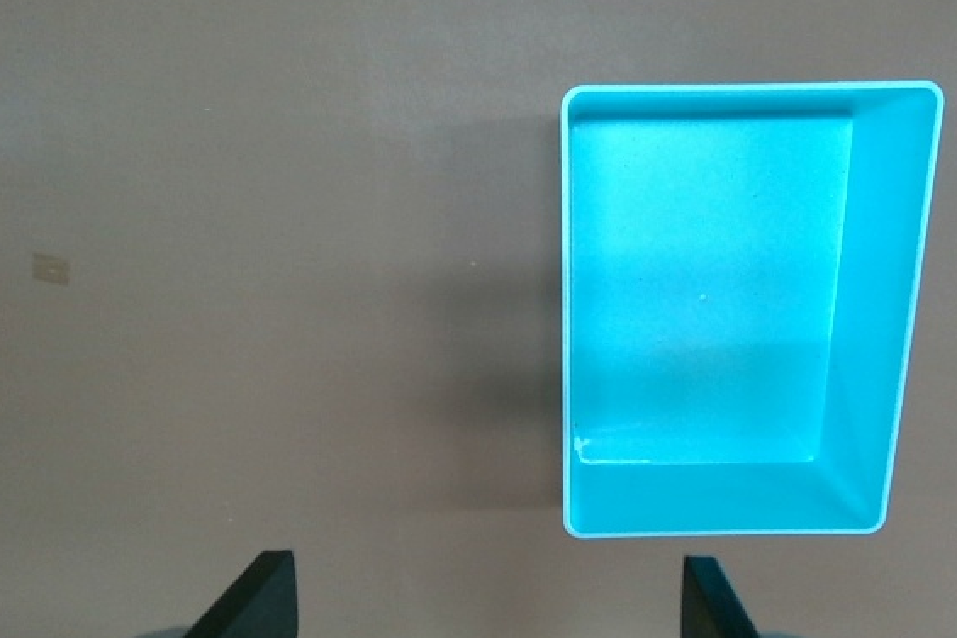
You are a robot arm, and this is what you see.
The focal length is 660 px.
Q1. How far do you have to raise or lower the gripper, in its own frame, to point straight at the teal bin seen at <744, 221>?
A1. Up by 4.2 in

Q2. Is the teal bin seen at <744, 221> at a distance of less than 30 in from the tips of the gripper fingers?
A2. Yes

